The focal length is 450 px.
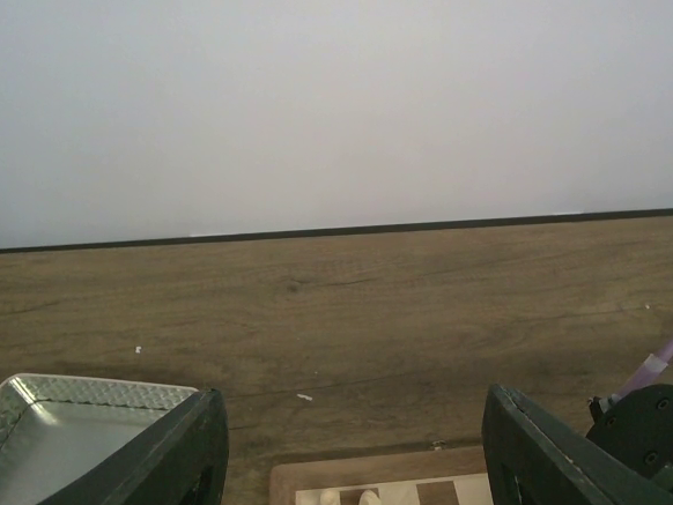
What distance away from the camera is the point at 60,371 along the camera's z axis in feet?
1.50

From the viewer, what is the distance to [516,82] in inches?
21.43

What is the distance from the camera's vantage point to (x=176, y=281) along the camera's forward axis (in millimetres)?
550

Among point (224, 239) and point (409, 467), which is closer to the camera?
point (409, 467)

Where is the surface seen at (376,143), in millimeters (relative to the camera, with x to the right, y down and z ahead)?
(51, -139, 578)

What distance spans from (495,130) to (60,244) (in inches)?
23.71

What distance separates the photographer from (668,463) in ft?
0.52

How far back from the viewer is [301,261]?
1.910ft

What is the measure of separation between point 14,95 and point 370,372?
47.5 cm

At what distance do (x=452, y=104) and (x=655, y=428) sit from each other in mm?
459

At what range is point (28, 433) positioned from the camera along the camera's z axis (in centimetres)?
40.9

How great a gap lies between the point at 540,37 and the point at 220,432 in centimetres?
56.9

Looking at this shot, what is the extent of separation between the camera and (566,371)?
0.47 m

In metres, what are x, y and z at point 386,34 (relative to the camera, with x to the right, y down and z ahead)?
(0.055, -0.238, 0.488)

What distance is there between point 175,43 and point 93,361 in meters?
0.34

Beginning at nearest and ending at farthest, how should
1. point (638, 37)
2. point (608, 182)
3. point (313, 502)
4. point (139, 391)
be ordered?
point (313, 502), point (139, 391), point (638, 37), point (608, 182)

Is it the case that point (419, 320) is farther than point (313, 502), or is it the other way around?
point (419, 320)

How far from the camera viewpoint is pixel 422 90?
0.54 metres

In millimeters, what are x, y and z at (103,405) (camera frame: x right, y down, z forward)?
(-213, 139, 419)

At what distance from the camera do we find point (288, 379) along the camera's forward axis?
1.493 ft

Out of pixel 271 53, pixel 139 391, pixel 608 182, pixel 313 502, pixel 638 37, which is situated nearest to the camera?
pixel 313 502

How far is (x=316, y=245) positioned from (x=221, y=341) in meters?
0.18

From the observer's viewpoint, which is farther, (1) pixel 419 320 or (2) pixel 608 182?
(2) pixel 608 182
